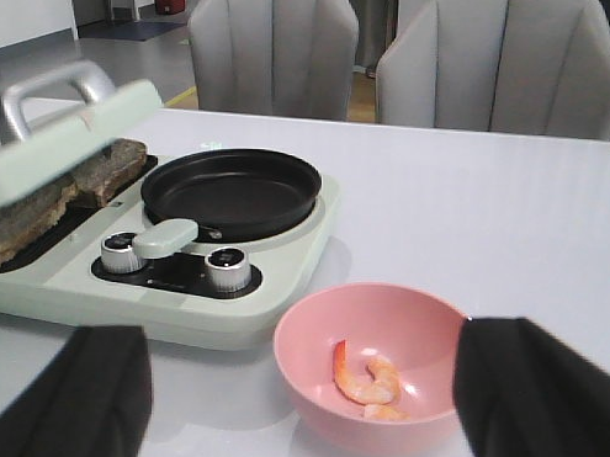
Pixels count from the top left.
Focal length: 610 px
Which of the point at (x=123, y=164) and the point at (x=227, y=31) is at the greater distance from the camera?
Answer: point at (x=227, y=31)
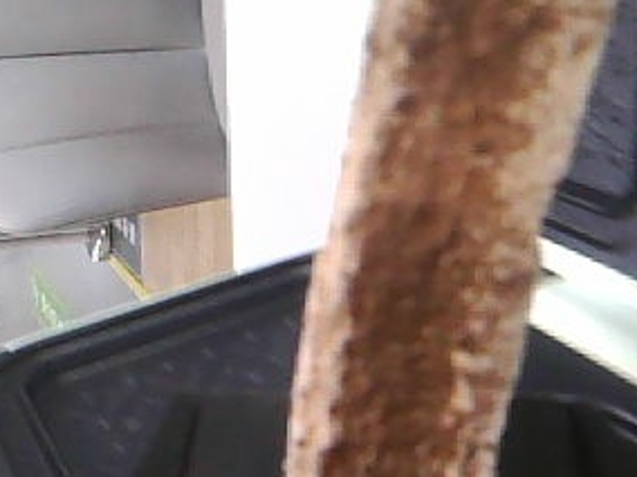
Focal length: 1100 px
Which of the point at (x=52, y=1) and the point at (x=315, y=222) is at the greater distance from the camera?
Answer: point at (x=52, y=1)
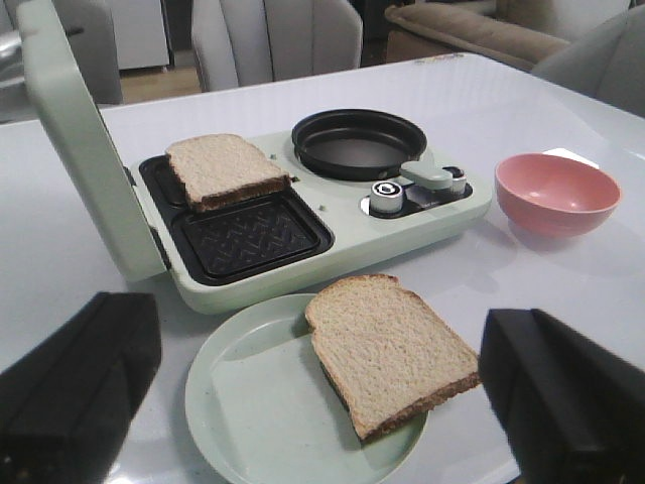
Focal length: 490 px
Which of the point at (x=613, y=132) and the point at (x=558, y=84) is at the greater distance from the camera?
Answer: point at (x=558, y=84)
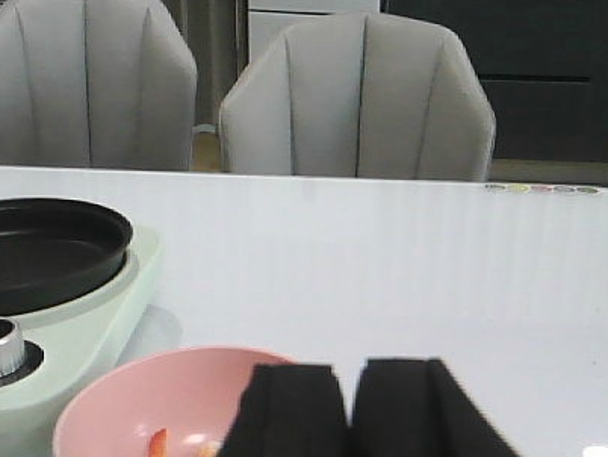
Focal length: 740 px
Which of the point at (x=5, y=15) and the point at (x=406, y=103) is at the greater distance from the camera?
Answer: point at (x=5, y=15)
